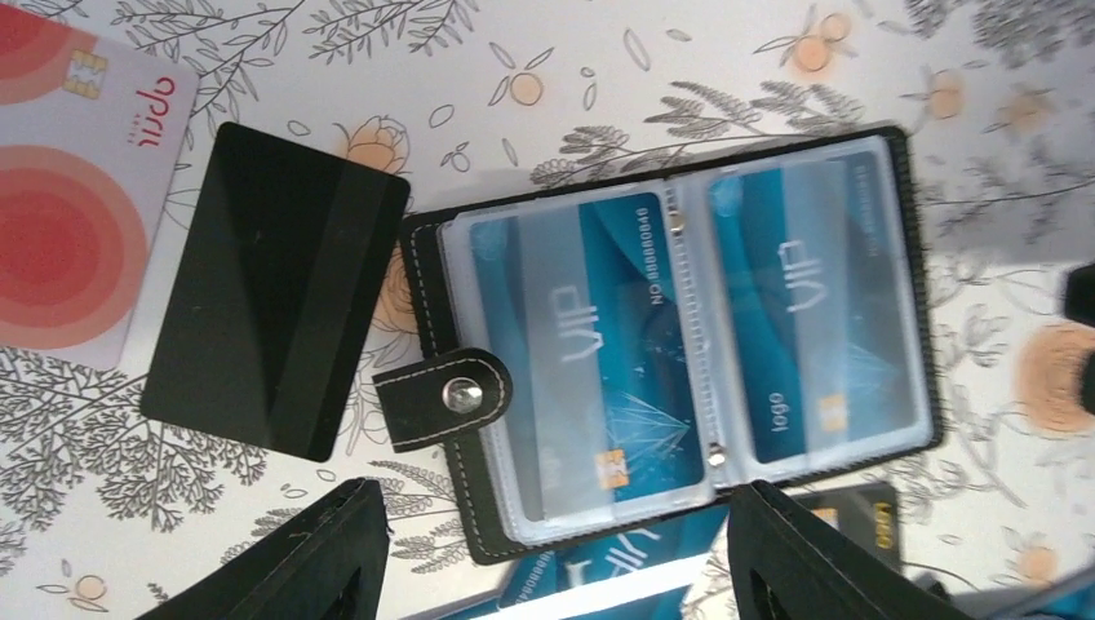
How wide is the black card at (x=271, y=291), for grasping purposes? Answer in cm.
=> 5.4 cm.
distance from the blue card at (x=607, y=574) to the black card at (x=271, y=291)? Answer in cm.
=> 13.1 cm.
Measure longest side of the black card at (x=271, y=291). Answer in cm.
=> 8.5 cm.
